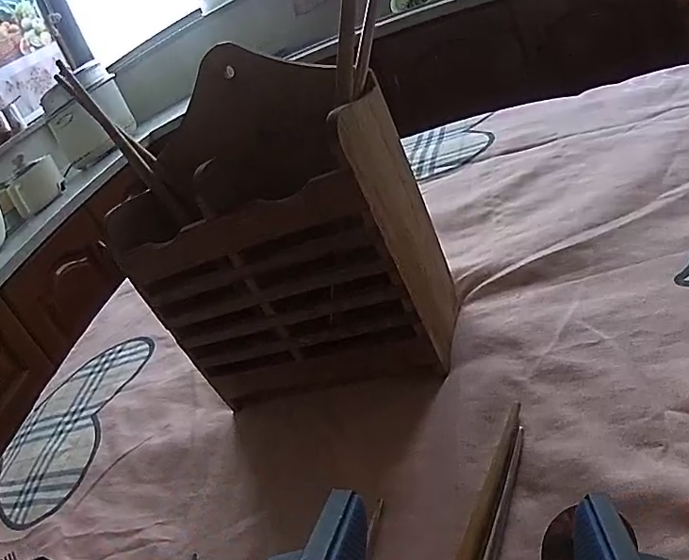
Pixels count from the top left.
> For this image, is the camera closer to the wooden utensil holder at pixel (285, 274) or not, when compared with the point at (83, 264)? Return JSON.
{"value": true}
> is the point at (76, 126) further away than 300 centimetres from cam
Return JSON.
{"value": false}
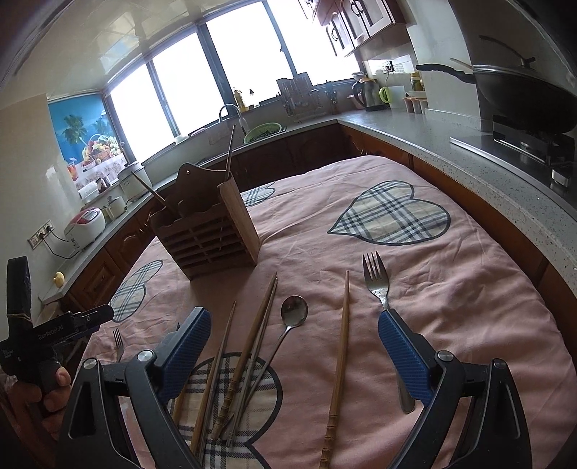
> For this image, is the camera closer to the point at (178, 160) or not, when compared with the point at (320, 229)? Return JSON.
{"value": false}
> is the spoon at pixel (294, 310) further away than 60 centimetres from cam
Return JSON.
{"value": false}
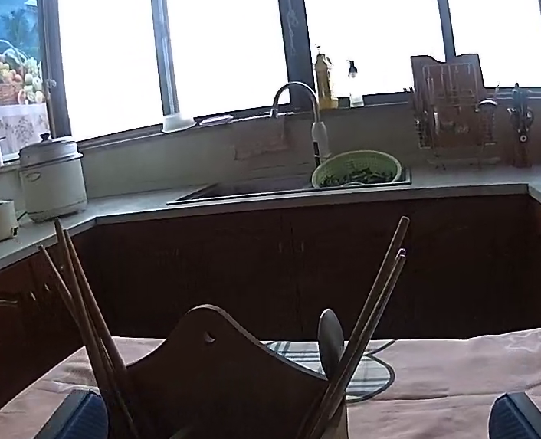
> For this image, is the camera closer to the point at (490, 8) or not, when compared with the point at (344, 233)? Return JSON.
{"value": false}
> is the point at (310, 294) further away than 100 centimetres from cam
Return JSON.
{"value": true}
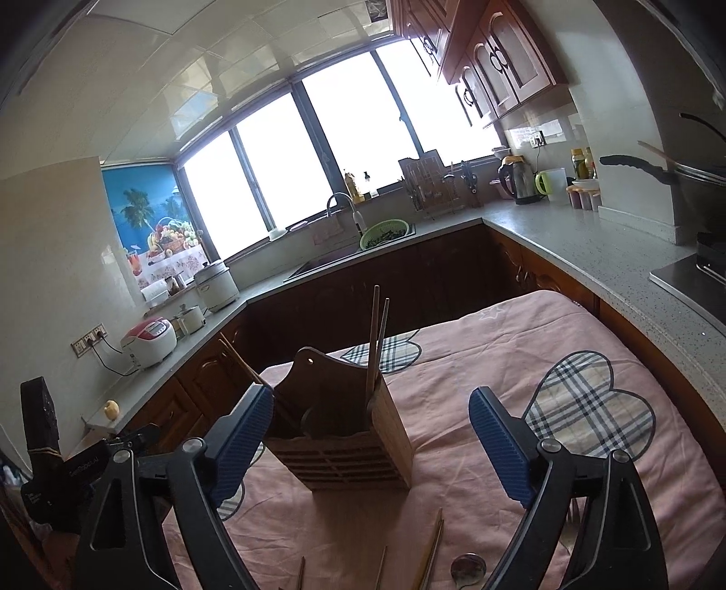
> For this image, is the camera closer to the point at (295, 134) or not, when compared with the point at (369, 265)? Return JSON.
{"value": false}
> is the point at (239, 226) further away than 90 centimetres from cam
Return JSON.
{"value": true}
